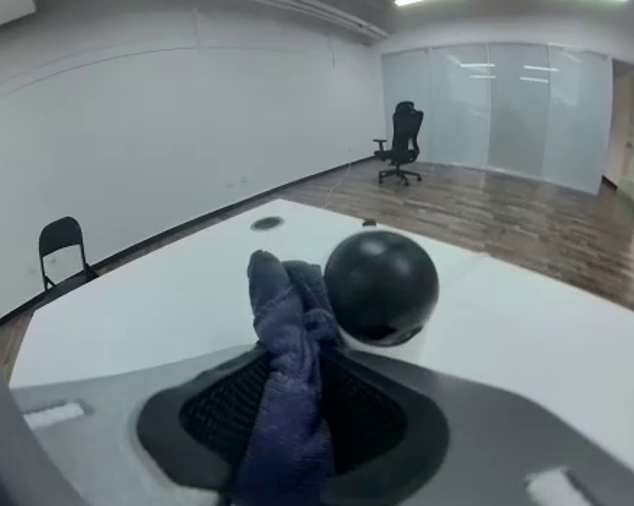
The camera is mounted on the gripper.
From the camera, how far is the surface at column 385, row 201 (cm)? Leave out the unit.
231.9
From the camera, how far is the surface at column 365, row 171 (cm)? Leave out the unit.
357.1
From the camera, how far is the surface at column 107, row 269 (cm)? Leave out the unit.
168.1
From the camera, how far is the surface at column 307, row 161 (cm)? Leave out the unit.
321.9
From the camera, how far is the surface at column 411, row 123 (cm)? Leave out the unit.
231.7
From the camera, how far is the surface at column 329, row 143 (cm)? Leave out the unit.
339.6
